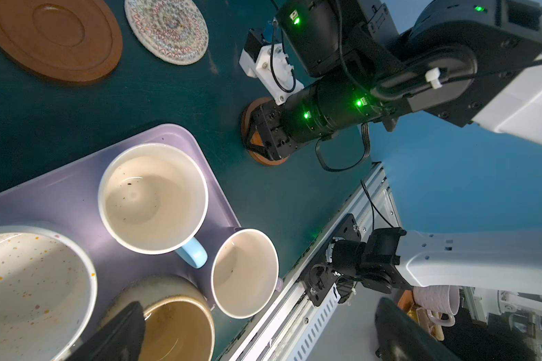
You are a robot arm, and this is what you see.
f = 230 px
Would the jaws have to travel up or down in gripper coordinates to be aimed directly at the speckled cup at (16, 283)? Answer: In the gripper's frame, pointing straight at the speckled cup at (16, 283) requires the gripper to move down.
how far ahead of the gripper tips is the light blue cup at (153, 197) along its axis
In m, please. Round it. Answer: That'd be 0.17 metres.
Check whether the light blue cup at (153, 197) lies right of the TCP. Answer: No.
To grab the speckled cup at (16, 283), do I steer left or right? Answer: Should be left.
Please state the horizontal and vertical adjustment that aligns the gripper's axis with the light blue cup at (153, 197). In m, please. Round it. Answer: Move the gripper 0.12 metres left and 0.05 metres down.
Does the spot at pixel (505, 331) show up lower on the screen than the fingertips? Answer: Yes.
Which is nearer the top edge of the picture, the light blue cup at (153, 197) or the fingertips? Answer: The light blue cup at (153, 197) is nearer the top of the picture than the fingertips.
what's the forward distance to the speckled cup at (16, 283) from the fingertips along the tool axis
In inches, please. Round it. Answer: That'd be 3 inches.
